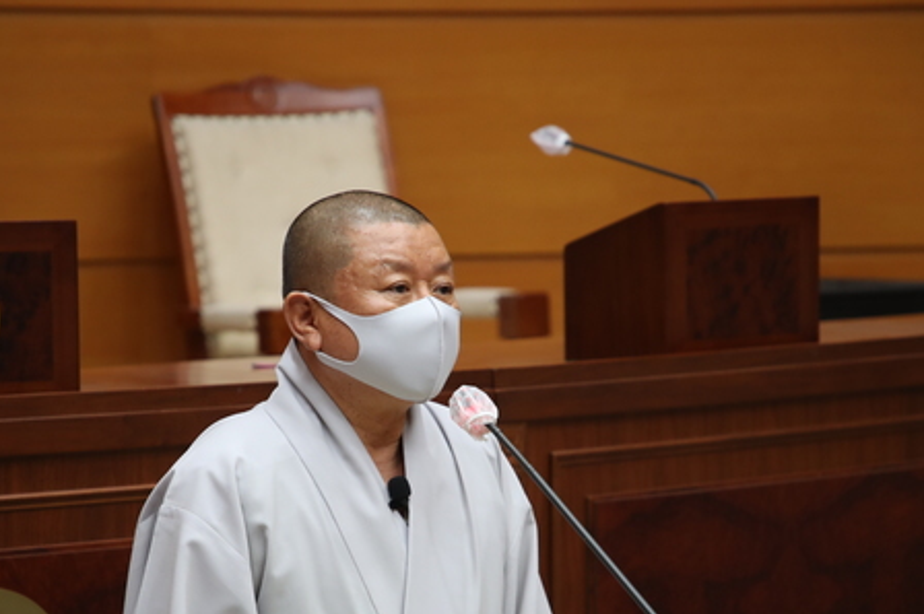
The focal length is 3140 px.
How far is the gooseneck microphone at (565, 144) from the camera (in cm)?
648.4
